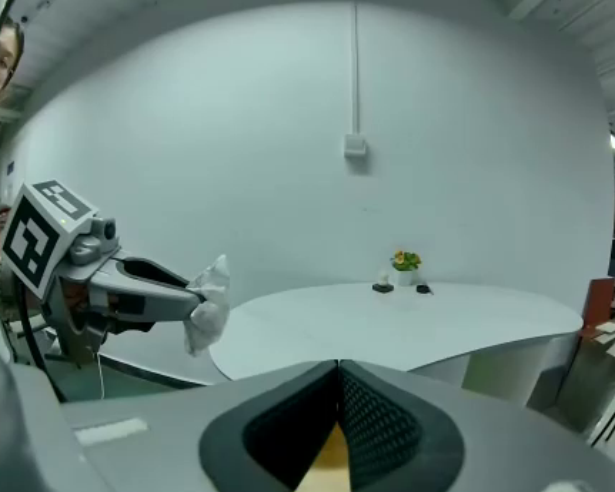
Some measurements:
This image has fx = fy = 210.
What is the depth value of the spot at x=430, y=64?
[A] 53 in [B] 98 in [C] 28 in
[C] 28 in
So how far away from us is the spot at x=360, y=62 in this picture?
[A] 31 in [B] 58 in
[A] 31 in
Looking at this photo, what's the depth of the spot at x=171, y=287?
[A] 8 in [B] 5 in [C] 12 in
[A] 8 in
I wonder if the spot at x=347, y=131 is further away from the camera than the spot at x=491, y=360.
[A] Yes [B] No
[A] Yes
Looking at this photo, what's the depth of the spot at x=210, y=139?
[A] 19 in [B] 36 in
[B] 36 in
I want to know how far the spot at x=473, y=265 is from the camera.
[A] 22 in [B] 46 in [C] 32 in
[C] 32 in
